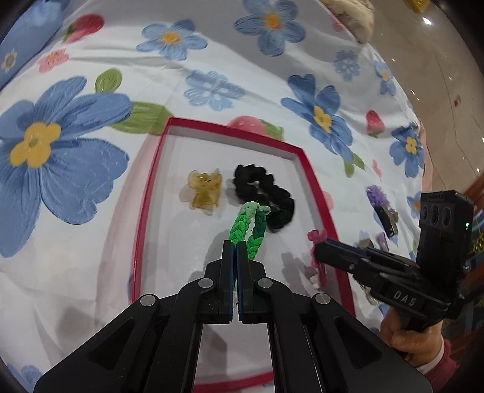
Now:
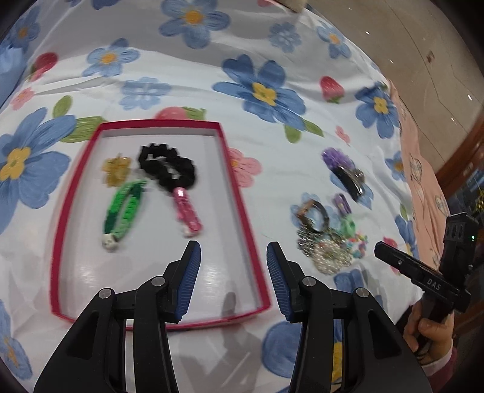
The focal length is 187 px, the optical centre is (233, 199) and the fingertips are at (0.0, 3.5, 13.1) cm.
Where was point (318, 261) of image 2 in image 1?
[369, 297]
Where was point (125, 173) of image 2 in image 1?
[217, 195]
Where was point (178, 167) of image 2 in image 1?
[277, 199]
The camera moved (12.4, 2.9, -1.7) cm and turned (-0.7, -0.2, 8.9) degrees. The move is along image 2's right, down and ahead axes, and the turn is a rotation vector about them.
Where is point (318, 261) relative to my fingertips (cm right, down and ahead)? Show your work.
Match in image 1: (369, 297)
Lens distortion: too large to triangulate
Depth by eye ≈ 23.1 cm
Right of the camera ≈ 11.9 cm
Down from the camera ≈ 8.7 cm
Offset = (right, down, depth) - fingertips = (11.9, 8.7, 23.1) - (0.0, 3.5, 13.1) = (11.9, 5.2, 10.0) cm
Is that point where the fingertips would close? no
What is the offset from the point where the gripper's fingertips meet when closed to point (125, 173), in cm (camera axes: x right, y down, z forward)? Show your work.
Match in image 1: (217, 195)
Lens distortion: too large to triangulate
Depth by eye ≈ 21.3 cm
Right of the camera ≈ -14.1 cm
Down from the camera ≈ -3.3 cm
Offset = (right, down, depth) - fingertips = (-14.1, -3.3, 21.3) - (0.0, 3.5, 13.1) = (-14.1, -6.8, 8.2) cm
Is that point where the fingertips would close? no
